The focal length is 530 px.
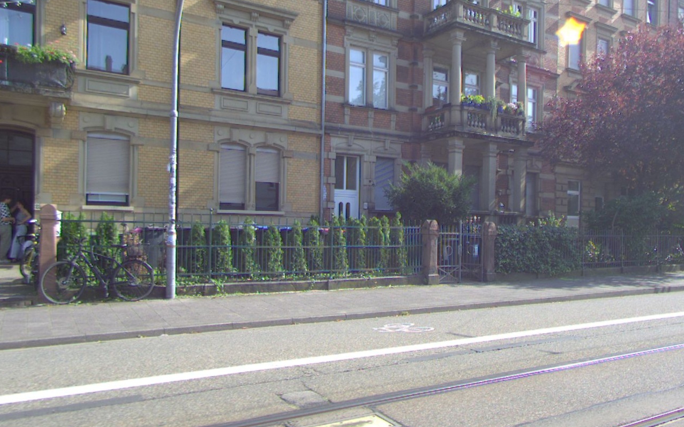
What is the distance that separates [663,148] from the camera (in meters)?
17.5

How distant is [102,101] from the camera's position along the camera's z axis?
1490 centimetres

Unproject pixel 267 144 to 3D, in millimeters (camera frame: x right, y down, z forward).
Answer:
(-2453, -2196, 17558)

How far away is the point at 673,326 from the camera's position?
26.3 feet

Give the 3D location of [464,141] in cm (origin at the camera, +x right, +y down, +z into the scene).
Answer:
(489, -275, 2101)

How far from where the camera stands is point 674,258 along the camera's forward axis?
1923 centimetres

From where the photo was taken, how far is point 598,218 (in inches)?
704

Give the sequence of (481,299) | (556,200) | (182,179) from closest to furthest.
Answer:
(481,299) < (182,179) < (556,200)

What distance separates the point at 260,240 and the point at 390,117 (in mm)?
10027

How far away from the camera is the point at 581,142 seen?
1886 cm

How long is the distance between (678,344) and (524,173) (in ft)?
60.0

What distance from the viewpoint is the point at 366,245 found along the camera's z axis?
13.2m

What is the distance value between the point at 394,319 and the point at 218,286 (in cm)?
383

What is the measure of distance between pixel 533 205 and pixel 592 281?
10853 mm

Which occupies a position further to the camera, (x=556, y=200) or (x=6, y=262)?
(x=556, y=200)

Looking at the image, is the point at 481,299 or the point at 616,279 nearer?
the point at 481,299

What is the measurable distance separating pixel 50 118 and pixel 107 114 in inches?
57.1

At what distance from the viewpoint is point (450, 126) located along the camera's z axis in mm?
18651

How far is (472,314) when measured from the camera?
893cm

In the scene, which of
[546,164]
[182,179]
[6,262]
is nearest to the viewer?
[6,262]

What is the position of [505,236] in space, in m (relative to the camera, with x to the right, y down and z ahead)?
(4.56, 0.61, 14.57)

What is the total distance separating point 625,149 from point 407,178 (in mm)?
7714

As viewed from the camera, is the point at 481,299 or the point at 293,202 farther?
the point at 293,202
